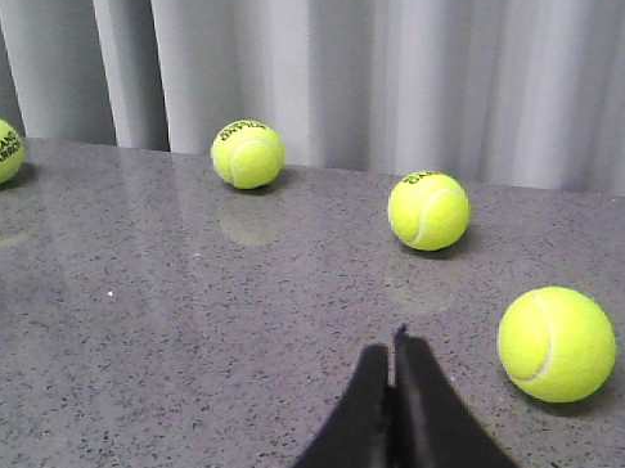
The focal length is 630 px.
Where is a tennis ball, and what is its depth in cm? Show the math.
Location: (556, 338)
Endpoints: (498, 344), (615, 344)
Size in pixels = 615 - 498 = 117 px
Actual size ≈ 6.5 cm
Depth = focal length * actual size / size in pixels = 630 * 6.5 / 117 = 35.0 cm
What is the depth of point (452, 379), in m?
0.40
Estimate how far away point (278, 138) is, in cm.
62.0
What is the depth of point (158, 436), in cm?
34.7
